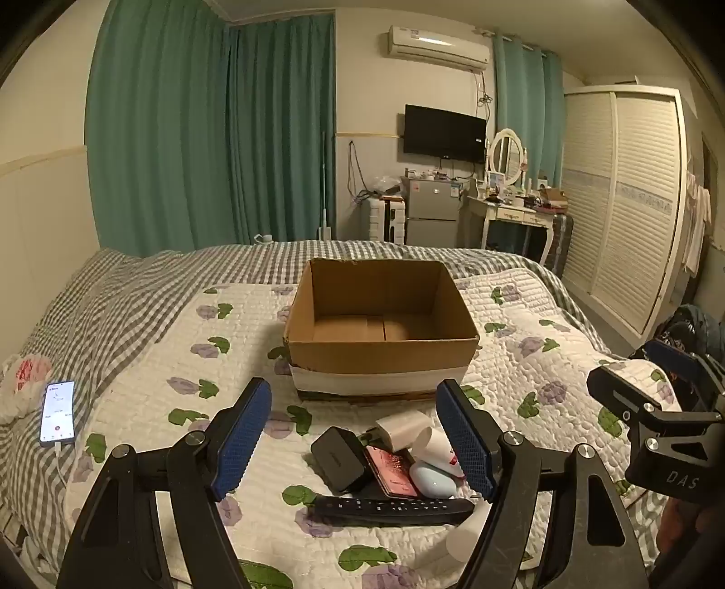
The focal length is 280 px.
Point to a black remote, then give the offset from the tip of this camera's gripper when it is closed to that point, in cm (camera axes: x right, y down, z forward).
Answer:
[392,506], offset (3.6, 13.8, 6.8)

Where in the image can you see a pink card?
[393, 471]

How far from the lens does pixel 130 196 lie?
92.1 centimetres

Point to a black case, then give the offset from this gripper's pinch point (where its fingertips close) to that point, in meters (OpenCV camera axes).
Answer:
(339, 458), offset (-0.013, 0.113, 0.120)

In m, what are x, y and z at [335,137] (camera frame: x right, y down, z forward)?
(-0.135, -1.416, 1.970)

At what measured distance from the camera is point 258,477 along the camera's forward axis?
0.694 feet

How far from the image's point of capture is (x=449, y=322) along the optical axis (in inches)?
15.24

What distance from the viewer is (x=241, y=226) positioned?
2.256 m

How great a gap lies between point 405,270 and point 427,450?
0.917ft

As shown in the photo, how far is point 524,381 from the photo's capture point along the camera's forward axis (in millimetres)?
328

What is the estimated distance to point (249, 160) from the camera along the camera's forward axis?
202.5cm

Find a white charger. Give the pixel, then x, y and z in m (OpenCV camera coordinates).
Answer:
(401, 428), at (0.053, 0.128, 0.279)

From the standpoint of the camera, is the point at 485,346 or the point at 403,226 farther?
the point at 403,226

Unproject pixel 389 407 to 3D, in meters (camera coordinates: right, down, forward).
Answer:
(0.048, 0.126, 0.345)

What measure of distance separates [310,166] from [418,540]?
244.2cm

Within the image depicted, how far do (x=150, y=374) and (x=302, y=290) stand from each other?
24.1 cm

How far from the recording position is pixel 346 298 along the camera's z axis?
0.463 meters

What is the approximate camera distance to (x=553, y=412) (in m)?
0.249

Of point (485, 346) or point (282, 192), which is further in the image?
point (282, 192)

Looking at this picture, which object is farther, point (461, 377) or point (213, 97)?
point (213, 97)

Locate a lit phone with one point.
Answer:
(58, 413)

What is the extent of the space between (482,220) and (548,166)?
112.0cm

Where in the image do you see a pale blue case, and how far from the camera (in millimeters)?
(431, 481), 228 millimeters
